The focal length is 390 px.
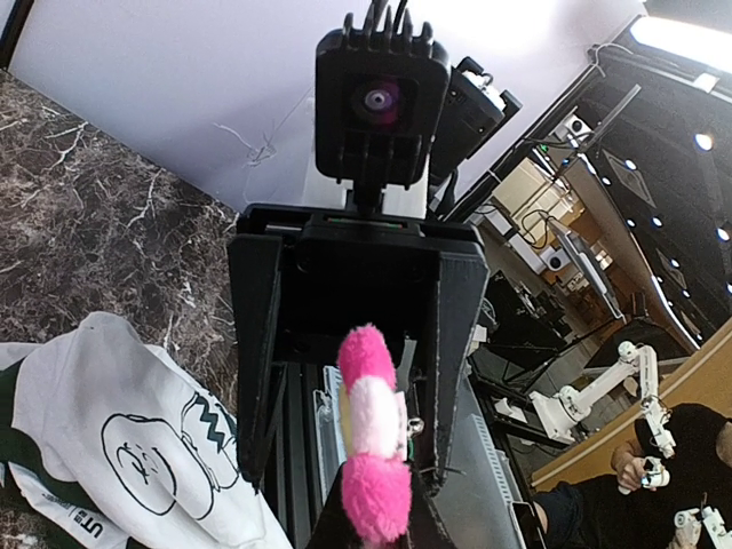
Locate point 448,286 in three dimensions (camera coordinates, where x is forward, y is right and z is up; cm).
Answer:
(13.2, 3.0, -0.5)

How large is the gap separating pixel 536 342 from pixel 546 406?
9.295 feet

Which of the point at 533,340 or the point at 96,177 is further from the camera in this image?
the point at 533,340

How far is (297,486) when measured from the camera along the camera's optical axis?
15.17 inches

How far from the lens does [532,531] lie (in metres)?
0.576

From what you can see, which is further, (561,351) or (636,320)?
(561,351)

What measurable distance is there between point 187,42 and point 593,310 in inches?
202.88

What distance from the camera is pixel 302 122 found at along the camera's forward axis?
27.09 inches

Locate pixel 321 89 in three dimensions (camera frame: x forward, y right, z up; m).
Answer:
(0.102, -0.011, 0.051)

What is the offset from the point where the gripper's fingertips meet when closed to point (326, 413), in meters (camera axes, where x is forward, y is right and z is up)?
(0.406, -0.047, -0.133)

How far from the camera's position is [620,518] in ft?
2.218

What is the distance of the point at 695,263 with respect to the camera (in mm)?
4011

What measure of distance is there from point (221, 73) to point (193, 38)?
0.283 feet

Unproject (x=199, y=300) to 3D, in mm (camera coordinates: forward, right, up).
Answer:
(490, -213, -37)

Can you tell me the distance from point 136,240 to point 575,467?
8.543 feet

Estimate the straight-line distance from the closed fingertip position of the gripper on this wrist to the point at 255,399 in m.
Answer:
0.039

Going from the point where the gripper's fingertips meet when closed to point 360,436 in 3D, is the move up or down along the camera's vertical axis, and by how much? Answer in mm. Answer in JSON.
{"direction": "up", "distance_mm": 24}

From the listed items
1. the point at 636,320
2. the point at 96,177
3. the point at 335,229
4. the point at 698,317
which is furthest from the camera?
the point at 698,317

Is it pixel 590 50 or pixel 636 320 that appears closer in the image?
pixel 590 50

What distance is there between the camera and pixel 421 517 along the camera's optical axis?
68mm

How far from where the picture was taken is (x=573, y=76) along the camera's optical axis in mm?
670

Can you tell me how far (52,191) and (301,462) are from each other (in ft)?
1.558

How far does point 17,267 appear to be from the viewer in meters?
0.308

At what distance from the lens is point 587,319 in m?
4.444

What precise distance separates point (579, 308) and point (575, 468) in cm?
307.8

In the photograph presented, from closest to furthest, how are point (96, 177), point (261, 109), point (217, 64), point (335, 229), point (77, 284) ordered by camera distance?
point (335, 229)
point (77, 284)
point (96, 177)
point (217, 64)
point (261, 109)

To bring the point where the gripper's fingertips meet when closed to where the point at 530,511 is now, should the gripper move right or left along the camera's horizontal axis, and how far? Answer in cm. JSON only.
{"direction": "right", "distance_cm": 32.5}
